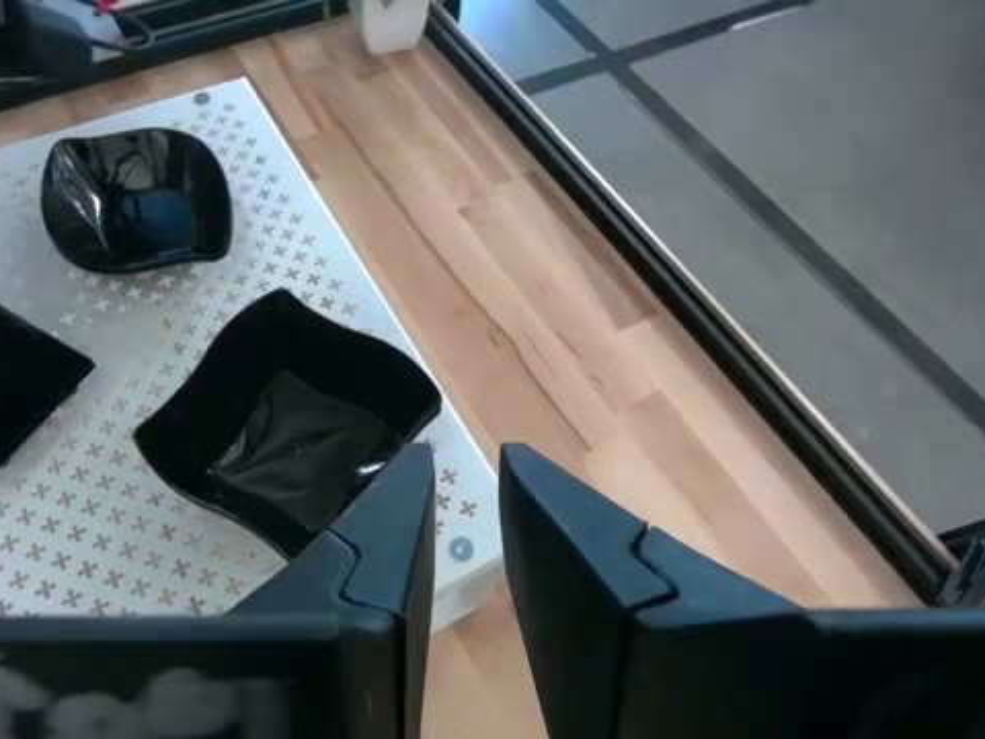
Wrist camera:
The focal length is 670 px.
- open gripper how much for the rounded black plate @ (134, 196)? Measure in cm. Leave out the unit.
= 8.3
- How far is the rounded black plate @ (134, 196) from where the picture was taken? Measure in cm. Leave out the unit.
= 31.4
